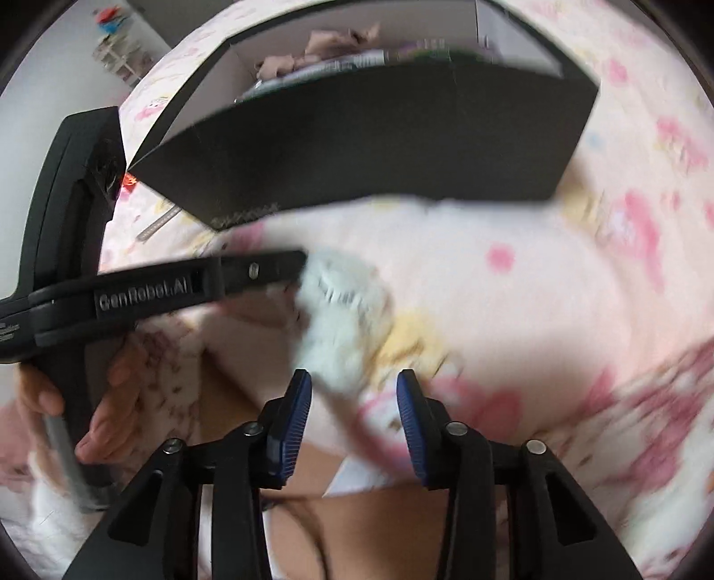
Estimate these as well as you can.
> The plush @ 344,312 is further than pixel 419,109 by how much? Roughly is fine.
About 0.05 metres.
> Work out how far the bare leg @ 402,536 is from the camera's viewpoint. Roughly is fine.
About 0.12 metres.
> What distance is pixel 545,294 from the camera at? Roughly is fine.
About 0.12 metres.
> Camera distance of pixel 371,449? Roughly is fine.
About 0.14 metres.
> From where the camera sits, does pixel 446,189 lie nearer than pixel 405,125? Write 1 for yes and 0 for no.
0
> What's the depth to the box @ 366,147? Roughly is fine.
About 0.13 metres.
> Tell me the distance between pixel 446,189 and the box @ 366,147. Roughly is fine.
About 0.06 metres.
> How far apart, point to point, are the bare leg @ 402,536 and the plush @ 344,312? Roughly is fine.
About 0.14 metres.
